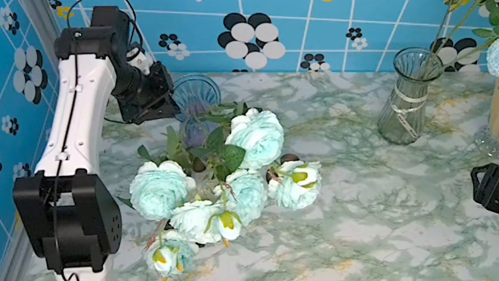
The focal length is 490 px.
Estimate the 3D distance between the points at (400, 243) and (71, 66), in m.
0.679
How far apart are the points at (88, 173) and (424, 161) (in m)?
0.755
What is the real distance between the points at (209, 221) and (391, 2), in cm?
75.3
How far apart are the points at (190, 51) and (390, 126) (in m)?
0.517
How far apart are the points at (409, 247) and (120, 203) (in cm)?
59.2
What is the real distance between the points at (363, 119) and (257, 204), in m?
0.600
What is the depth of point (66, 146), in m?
0.570
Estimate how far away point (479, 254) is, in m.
0.942
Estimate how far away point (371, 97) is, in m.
1.213
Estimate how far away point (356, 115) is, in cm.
116.7
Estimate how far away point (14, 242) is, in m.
1.010
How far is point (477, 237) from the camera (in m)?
0.959
